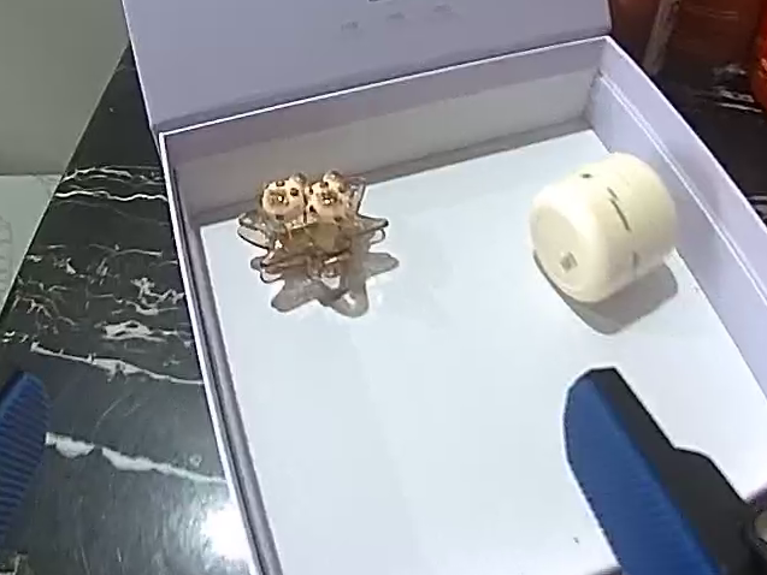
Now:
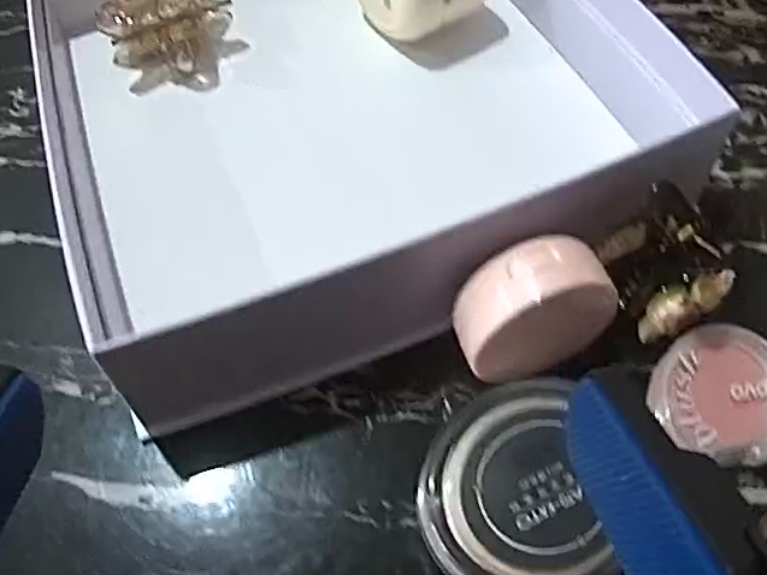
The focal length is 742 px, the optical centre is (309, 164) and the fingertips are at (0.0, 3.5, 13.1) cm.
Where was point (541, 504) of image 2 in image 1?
out of view
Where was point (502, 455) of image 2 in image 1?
out of view
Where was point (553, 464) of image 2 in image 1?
out of view
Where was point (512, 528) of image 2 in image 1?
out of view
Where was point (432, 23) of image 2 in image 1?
[614, 288]
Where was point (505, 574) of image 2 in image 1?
out of view
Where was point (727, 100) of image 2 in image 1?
out of view
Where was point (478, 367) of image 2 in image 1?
out of view
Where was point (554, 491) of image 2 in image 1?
out of view
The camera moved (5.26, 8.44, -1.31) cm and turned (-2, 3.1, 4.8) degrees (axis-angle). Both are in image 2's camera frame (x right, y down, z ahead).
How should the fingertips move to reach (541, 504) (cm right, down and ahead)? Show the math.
Same point in image 1: out of view, so can't triangulate
Depth ≈ 17.4 cm
Right of the camera ≈ 6.1 cm
Down from the camera ≈ 9.0 cm
Offset = (right, down, depth) − fingertips = (6.1, 9.0, 17.4) − (0.0, 3.5, 13.1) = (6.1, 5.5, 4.3) cm
Between the fingers? no
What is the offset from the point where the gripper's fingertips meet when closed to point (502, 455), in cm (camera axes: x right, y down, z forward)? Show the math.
Same point in image 1: out of view, so can't triangulate
Depth ≈ 18.4 cm
Right of the camera ≈ 5.2 cm
Down from the camera ≈ 7.8 cm
Offset = (right, down, depth) − fingertips = (5.2, 7.8, 18.4) − (0.0, 3.5, 13.1) = (5.2, 4.3, 5.3) cm
Between the fingers? no
